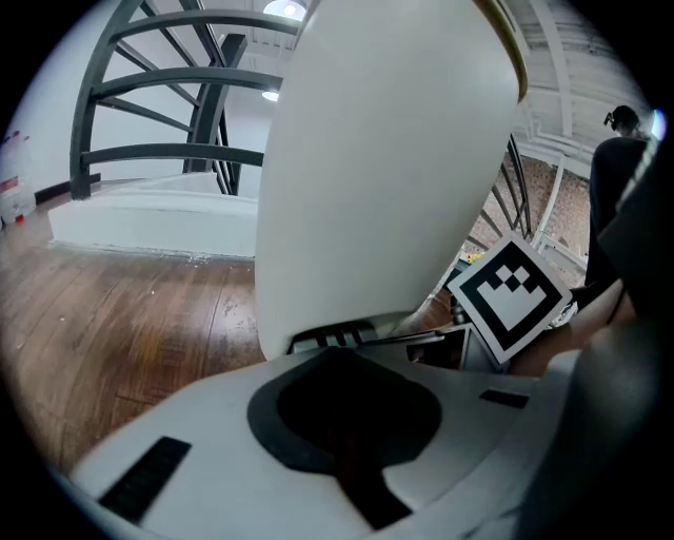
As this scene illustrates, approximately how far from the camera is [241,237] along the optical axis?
1.293ft

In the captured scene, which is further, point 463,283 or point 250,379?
point 463,283

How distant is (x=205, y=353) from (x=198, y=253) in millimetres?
313

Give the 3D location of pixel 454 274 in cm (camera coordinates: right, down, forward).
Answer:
(53.8, 3.1, 63.7)

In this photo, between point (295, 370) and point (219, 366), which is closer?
point (295, 370)

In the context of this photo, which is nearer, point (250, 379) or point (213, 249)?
point (250, 379)

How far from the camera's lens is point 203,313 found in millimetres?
226

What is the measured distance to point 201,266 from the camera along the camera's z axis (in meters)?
0.327

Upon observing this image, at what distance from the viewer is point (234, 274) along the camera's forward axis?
347 millimetres

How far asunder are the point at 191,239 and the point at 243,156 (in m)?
0.269

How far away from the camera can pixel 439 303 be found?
1.647ft

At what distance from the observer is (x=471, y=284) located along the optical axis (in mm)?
92

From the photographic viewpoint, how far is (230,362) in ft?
0.585

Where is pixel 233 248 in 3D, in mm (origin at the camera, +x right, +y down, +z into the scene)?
(-291, -55, 396)

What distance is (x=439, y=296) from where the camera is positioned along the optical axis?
0.557m

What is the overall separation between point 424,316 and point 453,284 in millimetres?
335
